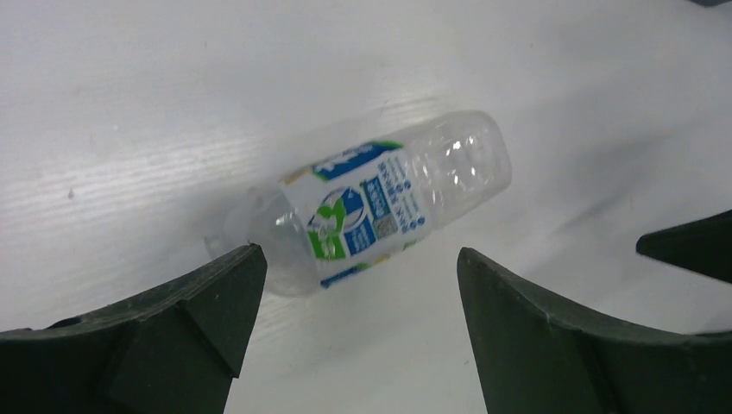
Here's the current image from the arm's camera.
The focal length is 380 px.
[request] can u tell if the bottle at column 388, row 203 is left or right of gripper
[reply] Right, judging by the image.
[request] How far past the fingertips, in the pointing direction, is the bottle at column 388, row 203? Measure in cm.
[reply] Approx. 4.7 cm.
